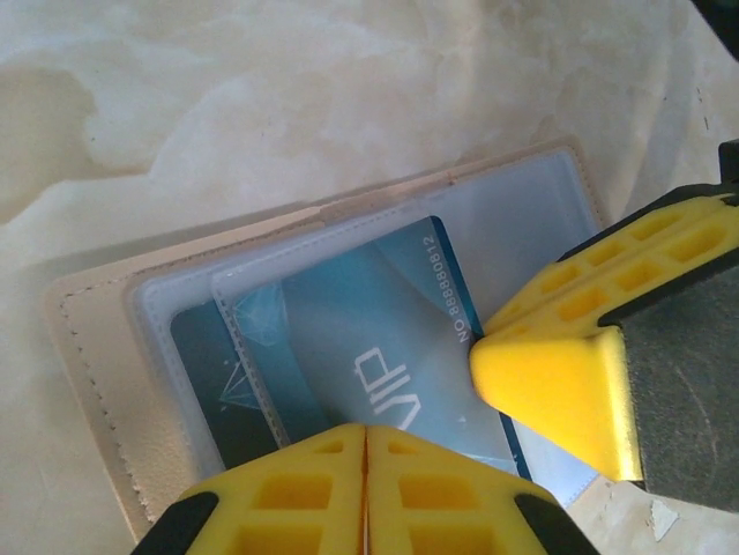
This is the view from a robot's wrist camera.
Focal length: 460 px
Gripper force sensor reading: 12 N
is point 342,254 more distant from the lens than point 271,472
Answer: yes
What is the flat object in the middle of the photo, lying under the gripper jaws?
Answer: It is a card holder with clear plastic sleeves.
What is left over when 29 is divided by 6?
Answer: 5
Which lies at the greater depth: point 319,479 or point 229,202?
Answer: point 229,202
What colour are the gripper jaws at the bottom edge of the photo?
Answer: Yellow and black
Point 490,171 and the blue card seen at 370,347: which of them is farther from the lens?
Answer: point 490,171
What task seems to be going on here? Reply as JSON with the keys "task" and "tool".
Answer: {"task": "handling a card in a card holder", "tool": "gripper"}
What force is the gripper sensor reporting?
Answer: 12 N
